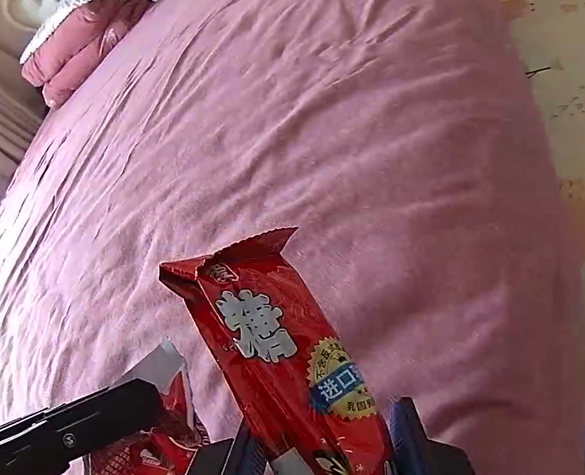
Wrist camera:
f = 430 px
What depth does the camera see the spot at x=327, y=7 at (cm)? roughly 37.5 centimeters
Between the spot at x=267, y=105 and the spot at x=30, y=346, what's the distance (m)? roughly 0.381 meters
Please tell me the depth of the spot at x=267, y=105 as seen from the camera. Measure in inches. roughly 13.0 inches
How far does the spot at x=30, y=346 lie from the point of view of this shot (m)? roughly 0.432 meters
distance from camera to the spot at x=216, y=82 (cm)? roughly 42.9 centimeters
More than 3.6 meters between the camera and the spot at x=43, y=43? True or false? false
